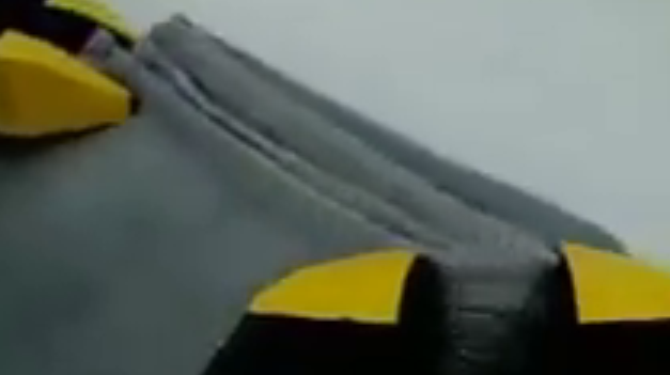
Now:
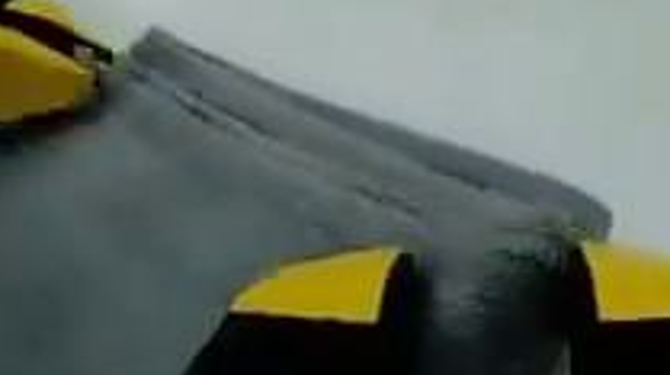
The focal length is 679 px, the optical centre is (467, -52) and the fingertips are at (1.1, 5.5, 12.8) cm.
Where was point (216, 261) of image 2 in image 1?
[233, 260]
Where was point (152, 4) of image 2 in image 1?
out of view
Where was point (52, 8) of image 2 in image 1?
[94, 1]
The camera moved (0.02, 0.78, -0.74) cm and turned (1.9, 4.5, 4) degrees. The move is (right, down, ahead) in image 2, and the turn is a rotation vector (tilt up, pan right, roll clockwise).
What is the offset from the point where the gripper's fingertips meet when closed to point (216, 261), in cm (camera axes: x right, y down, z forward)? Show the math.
Match in image 1: (233, 260)
Lens distortion: large, but it has little effect on this depth
Without the rotation = (233, 260) rotated by (-1.9, -4.5, -4) degrees = (192, 316)
Parallax in y = 316 - 261 = 55 px
Pixels from centre = 316 - (-52) = 368 px
Depth = (focal length × move down - pixels from centre × move ahead) / parallax = (679 × 0.78 - 368 × (-0.74)) / 55 = (529.62 - (-272.32)) / 55 = 801.94 / 55 = 14.6 cm
Right of the camera ≈ -6.2 cm
Down from the camera ≈ 7.7 cm
From the fingertips = (right, down, depth) - fingertips = (-6.2, 7.7, 14.6) - (1.1, 5.5, 12.8) = (-7.3, 2.2, 1.8) cm
Would the fingertips close on that exact spot? no
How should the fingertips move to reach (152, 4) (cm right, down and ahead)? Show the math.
Match in image 1: out of view, so can't triangulate
Depth ≈ 29.1 cm
Right of the camera ≈ -14.7 cm
Down from the camera ≈ 2.6 cm
From the fingertips = (right, down, depth) - fingertips = (-14.7, 2.6, 29.1) - (1.1, 5.5, 12.8) = (-15.8, -2.9, 16.3) cm
Would the fingertips close on that exact spot? no
